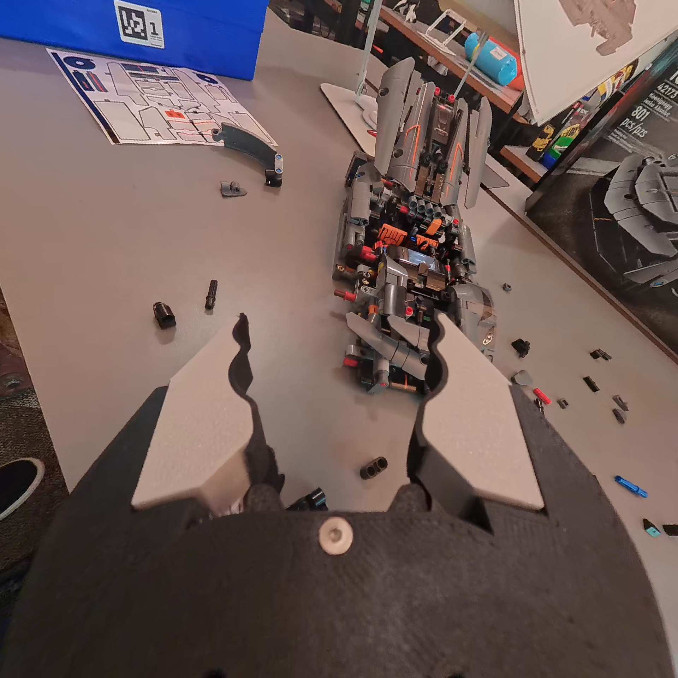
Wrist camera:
Operator: Which one is less deep in the scene, the surface at (92, 222) or the surface at (436, 489)?
Robot: surface at (436, 489)
Operator: Is the surface at (246, 275) more than 0.13 m from where the picture was taken?
Robot: yes
Operator: Which one is more distant from the lens: the surface at (230, 212) or the surface at (101, 506)?
Robot: surface at (230, 212)
Operator: Determine whether the surface at (366, 409) or the surface at (345, 488) is closer to the camera.
Robot: surface at (345, 488)
Operator: Not the pixel distance, the real one: how far is the surface at (366, 409) from the surface at (436, 489), in meters? Digits only.
Robot: 0.116
